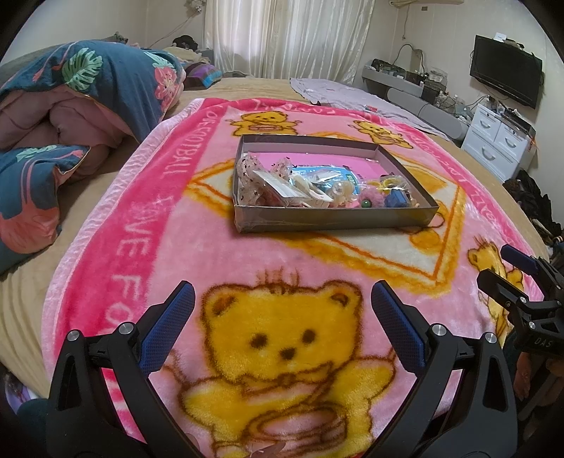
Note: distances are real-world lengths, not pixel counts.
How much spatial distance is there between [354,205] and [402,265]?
105mm

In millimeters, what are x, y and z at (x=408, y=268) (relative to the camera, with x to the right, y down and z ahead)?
(152, 54, 226)

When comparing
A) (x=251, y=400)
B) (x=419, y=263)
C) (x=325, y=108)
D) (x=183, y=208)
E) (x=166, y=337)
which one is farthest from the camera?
(x=325, y=108)

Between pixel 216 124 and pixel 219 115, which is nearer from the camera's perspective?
pixel 216 124

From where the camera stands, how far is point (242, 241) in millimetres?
242

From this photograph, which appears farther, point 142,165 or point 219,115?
point 219,115

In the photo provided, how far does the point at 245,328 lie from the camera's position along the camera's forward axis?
166 mm

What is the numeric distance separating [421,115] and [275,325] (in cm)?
227.2

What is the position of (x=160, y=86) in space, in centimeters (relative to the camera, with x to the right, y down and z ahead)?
(-29.7, -33.9, 39.4)

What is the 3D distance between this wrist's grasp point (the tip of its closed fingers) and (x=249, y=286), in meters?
0.077

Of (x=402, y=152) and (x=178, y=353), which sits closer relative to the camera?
(x=178, y=353)

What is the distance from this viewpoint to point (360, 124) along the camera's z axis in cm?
64.6

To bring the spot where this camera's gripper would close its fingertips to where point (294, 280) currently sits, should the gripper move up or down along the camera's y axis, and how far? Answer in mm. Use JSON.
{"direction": "down", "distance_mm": 21}

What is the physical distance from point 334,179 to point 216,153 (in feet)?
0.813

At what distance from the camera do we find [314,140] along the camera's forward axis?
0.415 metres

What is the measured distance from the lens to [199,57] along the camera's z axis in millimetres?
1590

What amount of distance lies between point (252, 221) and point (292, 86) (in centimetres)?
124.2

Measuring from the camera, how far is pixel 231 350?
0.150 m

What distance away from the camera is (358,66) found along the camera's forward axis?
7.410ft

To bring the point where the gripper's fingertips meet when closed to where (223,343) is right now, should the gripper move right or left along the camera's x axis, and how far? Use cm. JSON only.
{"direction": "left", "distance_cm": 4.7}

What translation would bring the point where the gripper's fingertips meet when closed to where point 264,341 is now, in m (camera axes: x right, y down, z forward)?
(-0.013, 0.060, 0.027)

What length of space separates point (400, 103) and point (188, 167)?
2399mm

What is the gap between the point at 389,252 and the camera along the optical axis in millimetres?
248

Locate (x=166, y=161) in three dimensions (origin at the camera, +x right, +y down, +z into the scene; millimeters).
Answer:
(-224, -122, 370)

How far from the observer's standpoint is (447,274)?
220 millimetres

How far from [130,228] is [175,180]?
0.398ft

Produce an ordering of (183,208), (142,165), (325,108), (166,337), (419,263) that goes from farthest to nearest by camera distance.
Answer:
(325,108), (142,165), (183,208), (419,263), (166,337)
